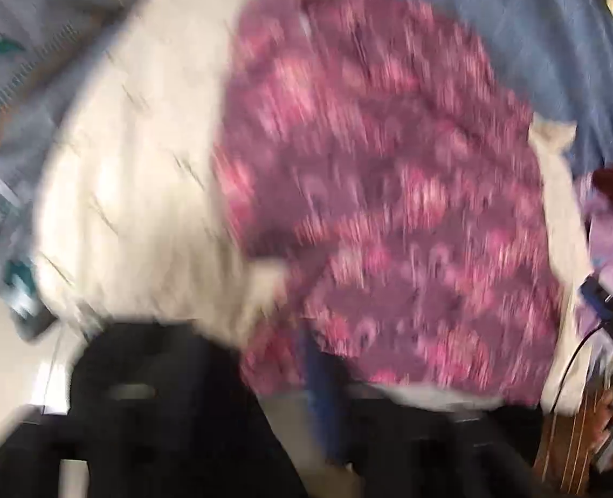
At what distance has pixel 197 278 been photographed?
0.640ft

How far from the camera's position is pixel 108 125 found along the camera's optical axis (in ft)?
0.581

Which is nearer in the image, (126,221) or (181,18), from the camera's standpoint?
(126,221)

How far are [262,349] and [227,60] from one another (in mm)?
229

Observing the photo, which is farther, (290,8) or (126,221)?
(290,8)

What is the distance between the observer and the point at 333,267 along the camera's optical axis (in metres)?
0.226

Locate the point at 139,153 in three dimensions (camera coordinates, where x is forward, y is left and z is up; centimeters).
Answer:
(18.4, 10.3, 6.1)

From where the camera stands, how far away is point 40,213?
0.525ft

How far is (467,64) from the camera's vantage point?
311 mm

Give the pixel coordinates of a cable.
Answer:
[571, 361]

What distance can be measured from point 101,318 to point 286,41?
0.243 meters

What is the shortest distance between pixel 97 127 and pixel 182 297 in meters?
0.125

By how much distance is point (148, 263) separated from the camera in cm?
18.3

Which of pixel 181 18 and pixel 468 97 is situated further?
pixel 468 97

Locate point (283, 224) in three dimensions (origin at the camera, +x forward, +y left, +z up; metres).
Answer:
(0.209, 0.015, 0.016)

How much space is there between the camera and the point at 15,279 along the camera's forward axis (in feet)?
0.533

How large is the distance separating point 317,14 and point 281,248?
0.721 feet

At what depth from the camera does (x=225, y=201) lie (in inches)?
8.01

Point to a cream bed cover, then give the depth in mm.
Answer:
[136,170], 181 mm
